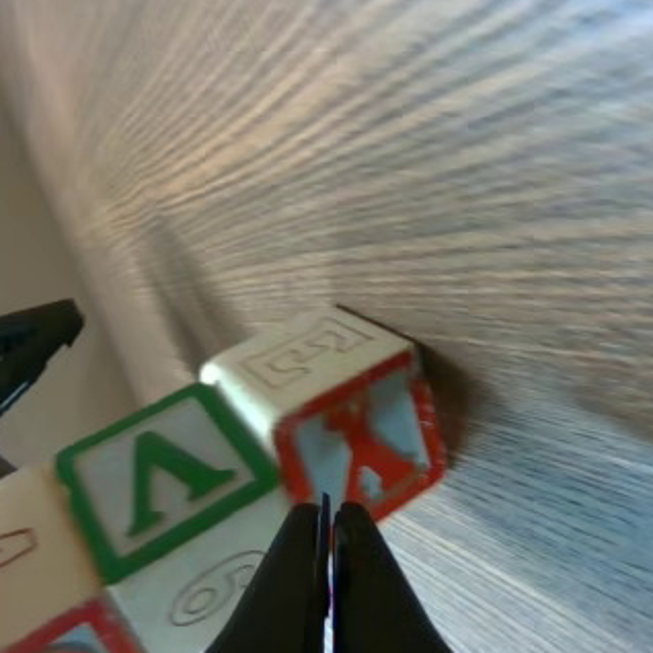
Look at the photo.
the wooden letter cube at (321, 382) span across: 29 mm
